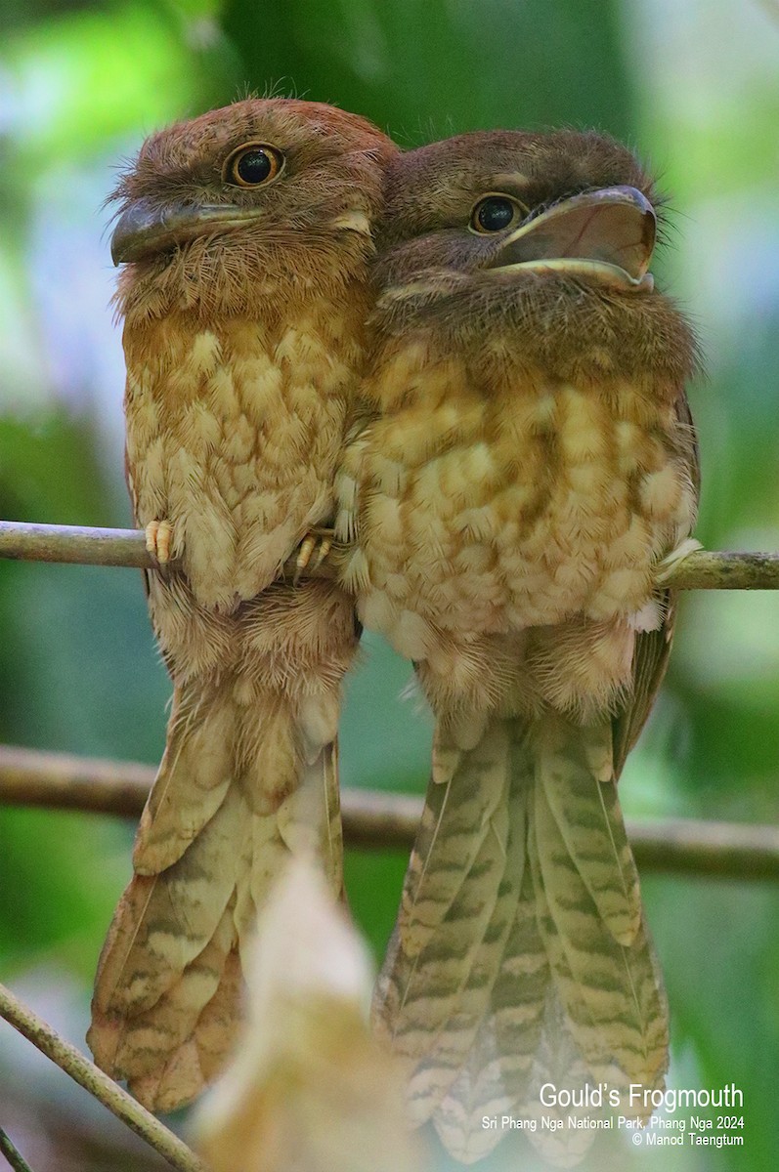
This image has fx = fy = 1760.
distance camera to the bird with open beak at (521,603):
39.7 centimeters.
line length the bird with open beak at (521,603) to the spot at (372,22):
16.8 centimeters.
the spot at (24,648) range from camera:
46.7 centimeters.
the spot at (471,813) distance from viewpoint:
42.9 centimeters.
